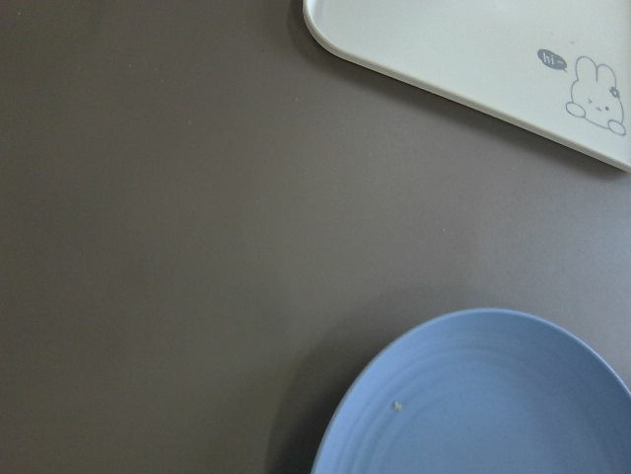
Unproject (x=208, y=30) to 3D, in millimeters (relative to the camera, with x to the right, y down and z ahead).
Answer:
(-67, -131, 286)

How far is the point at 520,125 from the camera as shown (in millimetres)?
334

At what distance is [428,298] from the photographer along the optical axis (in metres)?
0.282

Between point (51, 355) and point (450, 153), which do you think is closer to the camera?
point (51, 355)

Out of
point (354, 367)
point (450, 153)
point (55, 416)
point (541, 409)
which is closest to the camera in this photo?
point (55, 416)

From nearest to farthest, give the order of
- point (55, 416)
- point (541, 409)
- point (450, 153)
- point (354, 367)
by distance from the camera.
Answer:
point (55, 416) < point (354, 367) < point (541, 409) < point (450, 153)

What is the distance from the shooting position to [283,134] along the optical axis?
0.927ft

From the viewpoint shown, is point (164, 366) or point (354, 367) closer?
point (164, 366)

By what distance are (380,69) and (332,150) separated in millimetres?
69

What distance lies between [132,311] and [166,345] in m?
0.024

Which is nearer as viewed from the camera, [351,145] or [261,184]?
[261,184]

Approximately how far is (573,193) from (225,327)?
0.268m

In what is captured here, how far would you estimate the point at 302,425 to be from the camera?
24.2 cm

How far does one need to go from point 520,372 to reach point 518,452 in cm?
4.6

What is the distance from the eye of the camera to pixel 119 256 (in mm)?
238

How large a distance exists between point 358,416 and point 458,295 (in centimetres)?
10.1

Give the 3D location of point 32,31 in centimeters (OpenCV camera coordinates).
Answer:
(-15.9, -11.6, 25.5)

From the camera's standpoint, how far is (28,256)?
8.88 inches

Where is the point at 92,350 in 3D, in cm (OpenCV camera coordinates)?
(-10.9, 5.4, 22.3)

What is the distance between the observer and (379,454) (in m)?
0.246

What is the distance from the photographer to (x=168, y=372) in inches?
9.07

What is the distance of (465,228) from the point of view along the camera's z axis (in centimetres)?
30.3
